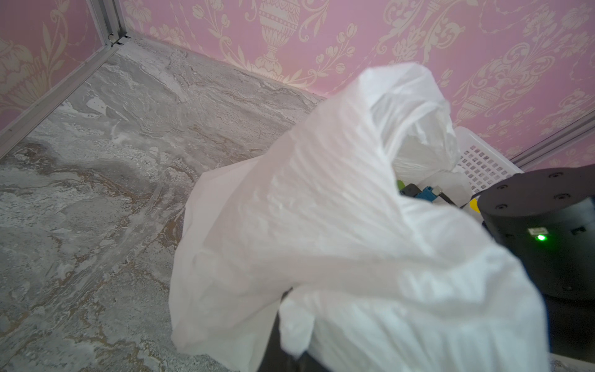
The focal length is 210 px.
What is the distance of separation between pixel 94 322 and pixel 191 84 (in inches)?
14.12

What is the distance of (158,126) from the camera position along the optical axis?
1.063 ft

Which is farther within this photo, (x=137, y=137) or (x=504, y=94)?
(x=504, y=94)

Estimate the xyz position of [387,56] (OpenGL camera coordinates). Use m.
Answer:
(0.212, 0.269, -0.478)

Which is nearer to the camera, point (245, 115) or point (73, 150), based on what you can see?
point (73, 150)

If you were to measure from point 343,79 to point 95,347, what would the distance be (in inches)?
23.03

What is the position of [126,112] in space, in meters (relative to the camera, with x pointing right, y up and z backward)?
(-0.258, 0.100, -0.318)

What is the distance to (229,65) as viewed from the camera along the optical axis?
0.477 meters

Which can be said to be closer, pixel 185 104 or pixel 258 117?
pixel 185 104

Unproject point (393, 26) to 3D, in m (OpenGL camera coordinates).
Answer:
(0.204, 0.303, -0.435)

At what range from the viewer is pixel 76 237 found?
21.8 cm

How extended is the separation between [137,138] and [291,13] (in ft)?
1.185

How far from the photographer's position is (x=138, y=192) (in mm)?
262

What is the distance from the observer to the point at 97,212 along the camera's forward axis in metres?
0.236

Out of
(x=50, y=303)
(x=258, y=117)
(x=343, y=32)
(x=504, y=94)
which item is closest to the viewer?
(x=50, y=303)

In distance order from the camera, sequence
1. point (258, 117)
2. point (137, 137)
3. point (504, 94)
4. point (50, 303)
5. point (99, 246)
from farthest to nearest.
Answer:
point (504, 94), point (258, 117), point (137, 137), point (99, 246), point (50, 303)

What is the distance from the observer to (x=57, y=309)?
18.7cm

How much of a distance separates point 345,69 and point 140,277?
0.530 m

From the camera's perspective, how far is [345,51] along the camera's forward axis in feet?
1.551

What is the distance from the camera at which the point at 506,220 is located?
13.2cm

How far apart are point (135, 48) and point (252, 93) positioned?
0.229 m

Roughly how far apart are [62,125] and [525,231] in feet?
1.582

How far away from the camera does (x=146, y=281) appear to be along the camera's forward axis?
0.218 meters
